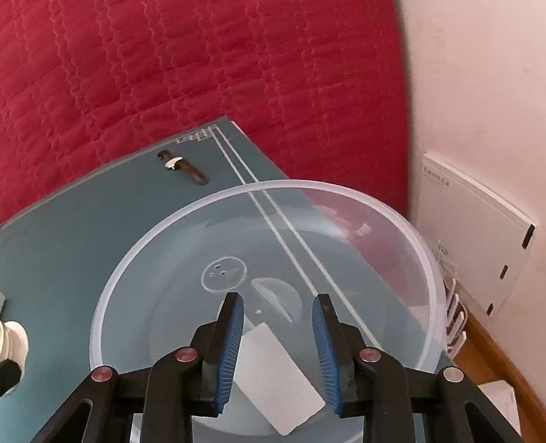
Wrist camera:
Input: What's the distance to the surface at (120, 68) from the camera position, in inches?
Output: 17.9 in
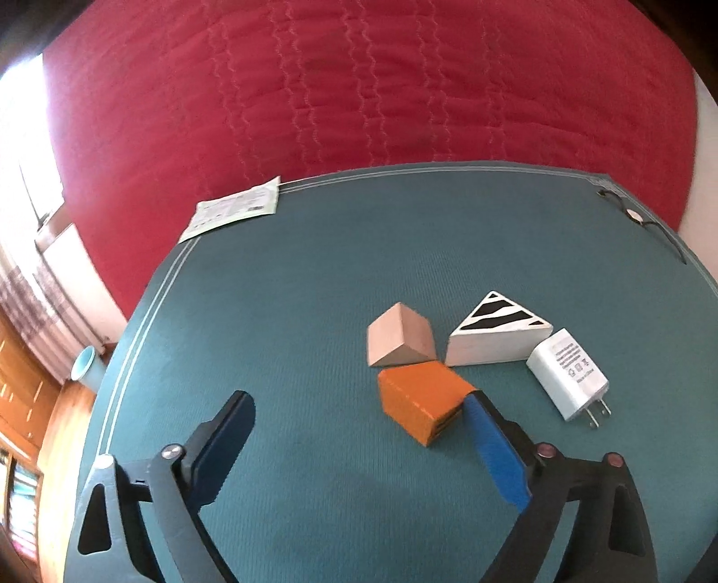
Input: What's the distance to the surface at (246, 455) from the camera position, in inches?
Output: 5.0 in
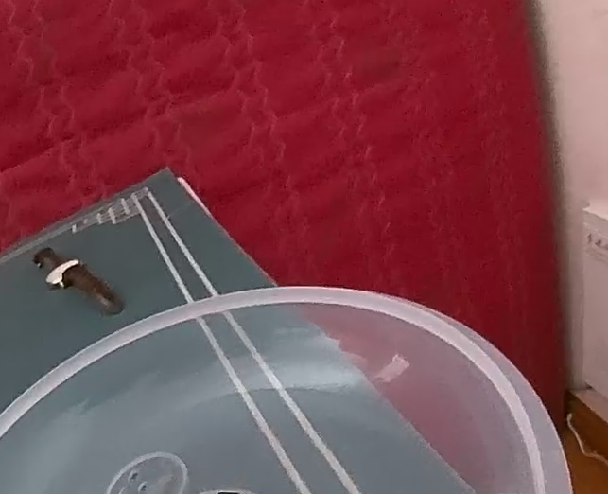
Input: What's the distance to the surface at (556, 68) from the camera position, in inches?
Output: 28.7 in
